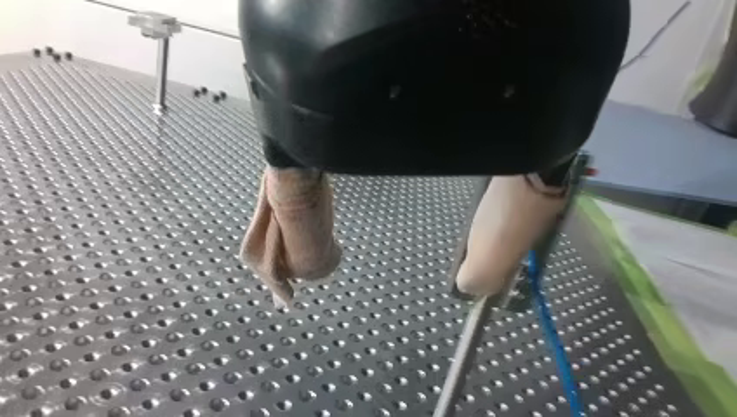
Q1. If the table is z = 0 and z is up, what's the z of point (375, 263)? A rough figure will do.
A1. about 0 inches

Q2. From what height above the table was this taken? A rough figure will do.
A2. about 8 inches

